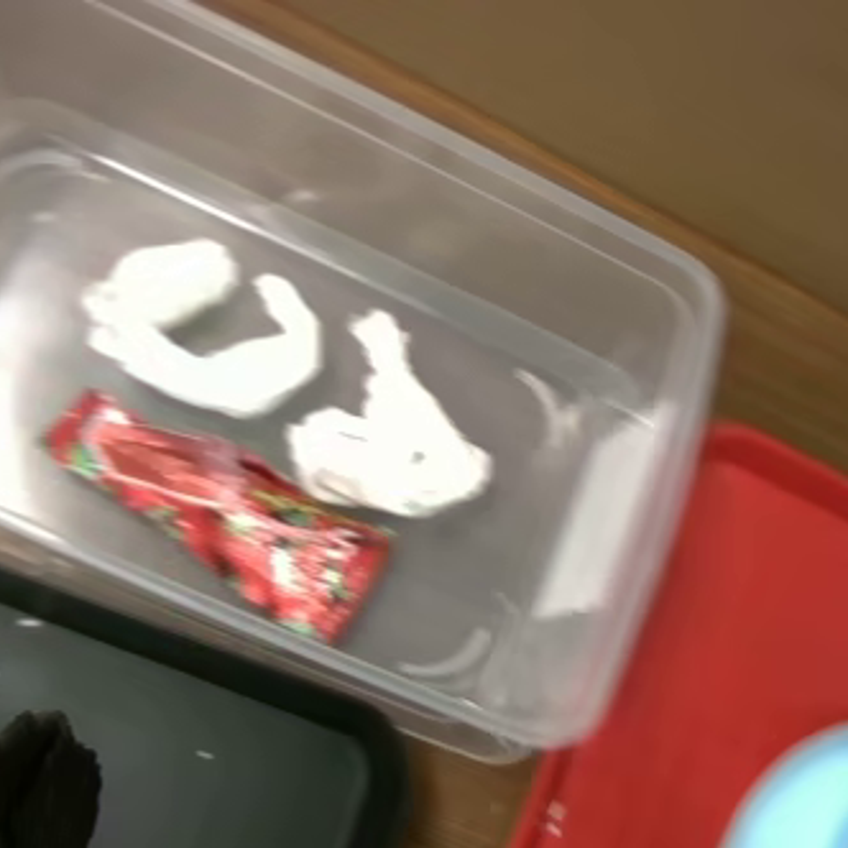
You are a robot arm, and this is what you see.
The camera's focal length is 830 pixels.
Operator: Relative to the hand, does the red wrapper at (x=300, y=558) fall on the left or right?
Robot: From what I can see, left.
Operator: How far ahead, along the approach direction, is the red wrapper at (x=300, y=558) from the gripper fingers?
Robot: About 8.0 inches.
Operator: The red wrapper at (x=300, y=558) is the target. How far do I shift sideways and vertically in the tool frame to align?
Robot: It's 2.9 inches to the left and 4.1 inches down.
